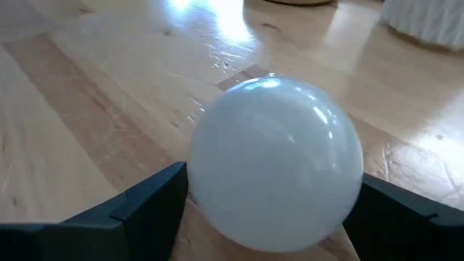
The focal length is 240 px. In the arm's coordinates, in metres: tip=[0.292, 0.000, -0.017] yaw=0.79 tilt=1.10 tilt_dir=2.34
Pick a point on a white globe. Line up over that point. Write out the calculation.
White globe: pixel (274, 165)
Going straight down, the gripper lands at: (259, 171)
Gap right in the image ≈ -0.001 m
Gap up in the image ≈ -0.021 m (as if seen from straight overhead; perspective puts the point's pixel above the landing spot)
Image right, in the arm's axes = (cos(yaw), sin(yaw)) = (cos(0.79), sin(0.79)) = (0.704, 0.710)
Image up, in the arm's axes = (-sin(yaw), cos(yaw)) = (-0.710, 0.704)
Move = gap right × image right + gap up × image up = -0.001 × (0.704, 0.710) + (-0.021) × (-0.710, 0.704) = (0.014, -0.015) m
New position = tip + move = (0.292, 0.000) + (0.014, -0.015) = (0.306, -0.015) m
Length of the move = √(0.014² + (-0.015)²) = 0.021 m
Lined up before the move (within 0.02 m)? 0.021 ≥ 0.02, so no
